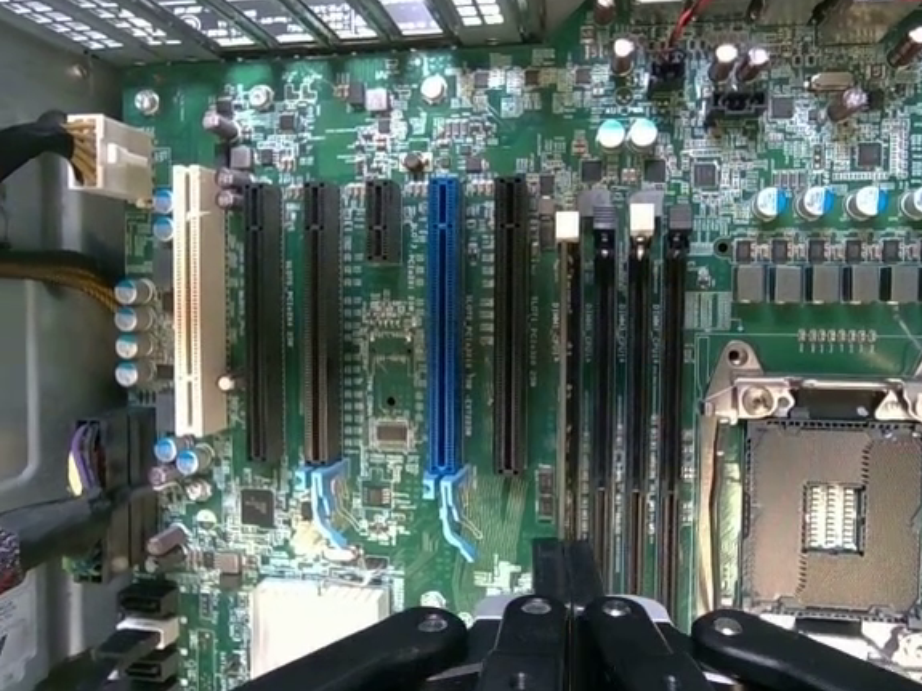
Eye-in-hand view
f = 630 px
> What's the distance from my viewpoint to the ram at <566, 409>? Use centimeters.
19.3 cm.
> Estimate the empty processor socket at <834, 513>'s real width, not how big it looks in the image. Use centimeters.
4.8 cm.
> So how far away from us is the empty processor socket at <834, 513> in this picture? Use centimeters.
18.5 cm.
